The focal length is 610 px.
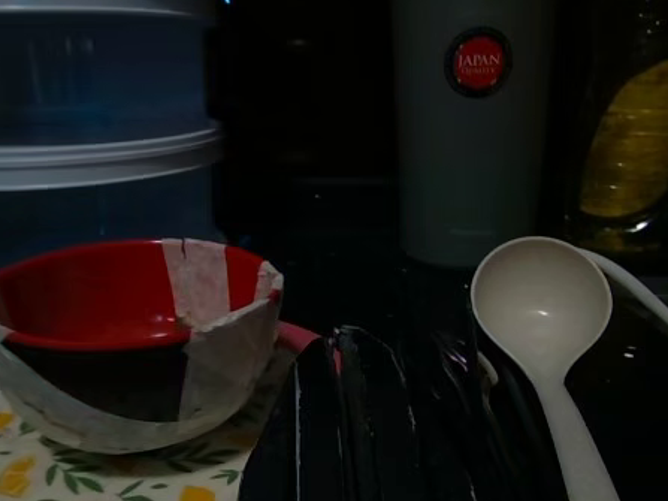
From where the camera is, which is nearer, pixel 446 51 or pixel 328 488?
pixel 328 488

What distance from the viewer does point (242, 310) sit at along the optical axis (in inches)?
8.57

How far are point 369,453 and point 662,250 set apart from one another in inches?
21.94

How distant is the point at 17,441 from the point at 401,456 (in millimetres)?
231

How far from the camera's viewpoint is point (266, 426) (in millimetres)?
83

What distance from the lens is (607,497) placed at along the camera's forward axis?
0.210m

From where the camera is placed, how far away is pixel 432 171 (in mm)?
474

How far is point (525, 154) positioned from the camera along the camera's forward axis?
0.465 meters

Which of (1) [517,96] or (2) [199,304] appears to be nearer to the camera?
(2) [199,304]

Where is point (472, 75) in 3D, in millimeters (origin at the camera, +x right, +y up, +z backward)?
(97, 123, -437)

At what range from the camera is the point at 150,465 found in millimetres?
235

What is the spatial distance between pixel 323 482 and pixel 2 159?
0.343m

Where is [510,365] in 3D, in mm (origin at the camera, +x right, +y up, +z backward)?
(87, -58, -308)

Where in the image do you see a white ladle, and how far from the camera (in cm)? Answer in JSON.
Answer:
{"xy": [547, 331], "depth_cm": 32.9}

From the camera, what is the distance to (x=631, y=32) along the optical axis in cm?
50.9

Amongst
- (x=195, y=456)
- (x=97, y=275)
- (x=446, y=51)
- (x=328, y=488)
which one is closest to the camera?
(x=328, y=488)

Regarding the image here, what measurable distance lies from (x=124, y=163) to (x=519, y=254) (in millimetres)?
242

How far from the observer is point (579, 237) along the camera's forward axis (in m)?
0.565
